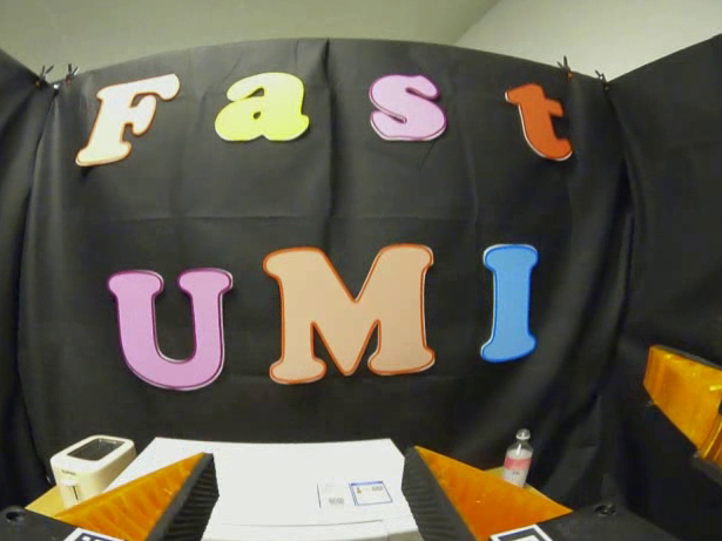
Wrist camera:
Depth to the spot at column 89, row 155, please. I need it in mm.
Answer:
About 731 millimetres
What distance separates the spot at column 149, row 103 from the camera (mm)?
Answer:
About 769 millimetres
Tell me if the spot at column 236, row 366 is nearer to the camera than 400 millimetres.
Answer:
No
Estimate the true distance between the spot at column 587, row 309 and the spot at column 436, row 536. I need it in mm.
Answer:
About 898 millimetres
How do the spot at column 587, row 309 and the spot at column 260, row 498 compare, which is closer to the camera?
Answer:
The spot at column 260, row 498
